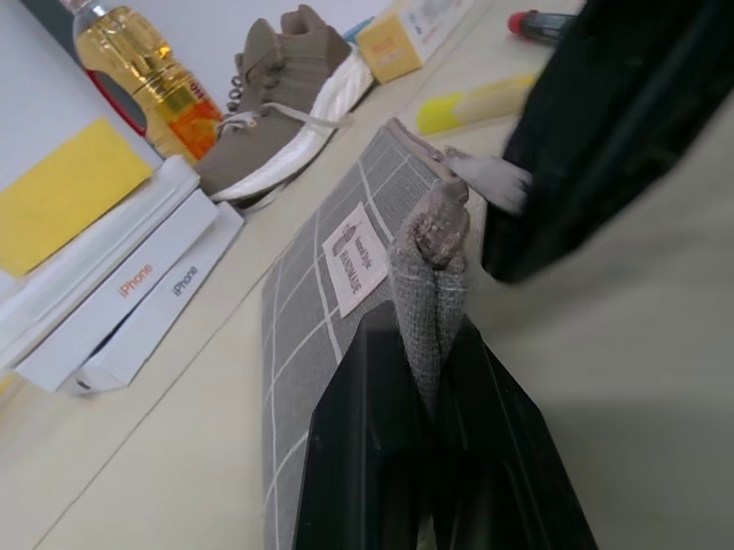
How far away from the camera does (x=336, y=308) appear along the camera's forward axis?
0.144 m

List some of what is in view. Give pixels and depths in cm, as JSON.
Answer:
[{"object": "small white label", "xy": [357, 259], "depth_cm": 14.7}]

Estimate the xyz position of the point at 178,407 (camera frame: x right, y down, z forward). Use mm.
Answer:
(-98, 67, 236)

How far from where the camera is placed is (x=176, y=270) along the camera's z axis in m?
0.341

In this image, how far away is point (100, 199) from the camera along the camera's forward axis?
1.029 ft

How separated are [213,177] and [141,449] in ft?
0.827

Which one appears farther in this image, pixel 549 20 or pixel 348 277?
pixel 549 20

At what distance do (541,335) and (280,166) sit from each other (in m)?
0.324

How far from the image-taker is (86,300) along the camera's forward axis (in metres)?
0.299

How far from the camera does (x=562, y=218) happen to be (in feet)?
0.286

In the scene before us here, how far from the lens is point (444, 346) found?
0.218ft

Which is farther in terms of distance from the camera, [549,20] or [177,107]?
[177,107]

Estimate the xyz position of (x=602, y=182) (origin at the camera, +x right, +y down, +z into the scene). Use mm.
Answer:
(43, -18, 82)

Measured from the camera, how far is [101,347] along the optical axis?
301mm

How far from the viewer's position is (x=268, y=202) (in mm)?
409

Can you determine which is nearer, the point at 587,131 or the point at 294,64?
the point at 587,131

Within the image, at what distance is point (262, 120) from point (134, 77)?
0.206 meters

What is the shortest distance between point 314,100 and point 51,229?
0.838 ft
